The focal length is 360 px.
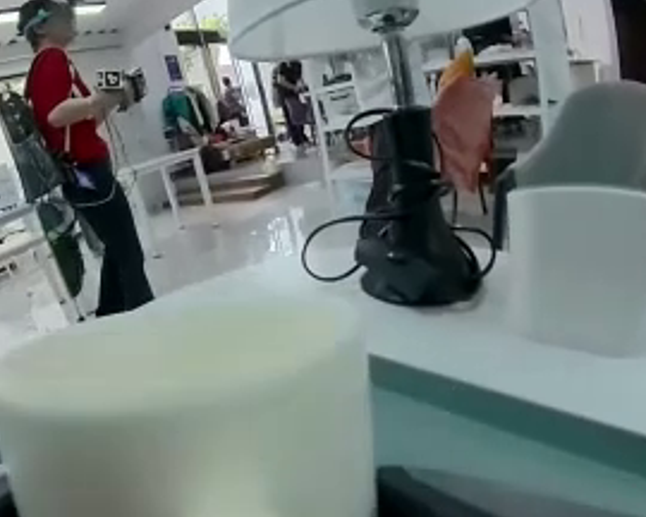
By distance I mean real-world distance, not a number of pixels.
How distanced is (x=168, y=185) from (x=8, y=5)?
8.295 ft

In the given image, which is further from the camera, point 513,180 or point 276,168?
point 276,168

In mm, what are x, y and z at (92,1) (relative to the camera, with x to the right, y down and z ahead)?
(-2211, -2895, 2961)

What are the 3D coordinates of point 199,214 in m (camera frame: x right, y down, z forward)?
(-1.354, -0.522, 3.926)

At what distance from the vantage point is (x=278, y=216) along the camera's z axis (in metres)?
3.261

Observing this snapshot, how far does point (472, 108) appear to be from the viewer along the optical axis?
1.869 m

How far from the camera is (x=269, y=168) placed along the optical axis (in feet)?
14.901

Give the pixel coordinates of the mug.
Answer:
(183, 403)

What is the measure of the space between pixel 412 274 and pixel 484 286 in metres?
0.070

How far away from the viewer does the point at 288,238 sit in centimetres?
266.6

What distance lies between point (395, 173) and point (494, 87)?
1945mm

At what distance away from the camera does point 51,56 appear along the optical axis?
988 millimetres

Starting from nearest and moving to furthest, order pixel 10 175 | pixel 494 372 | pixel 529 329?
pixel 494 372 → pixel 529 329 → pixel 10 175

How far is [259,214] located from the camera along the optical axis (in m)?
3.442

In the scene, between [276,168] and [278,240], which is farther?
[276,168]

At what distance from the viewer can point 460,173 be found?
6.663 ft

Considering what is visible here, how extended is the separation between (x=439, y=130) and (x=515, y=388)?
1.964 meters

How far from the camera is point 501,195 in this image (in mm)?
740
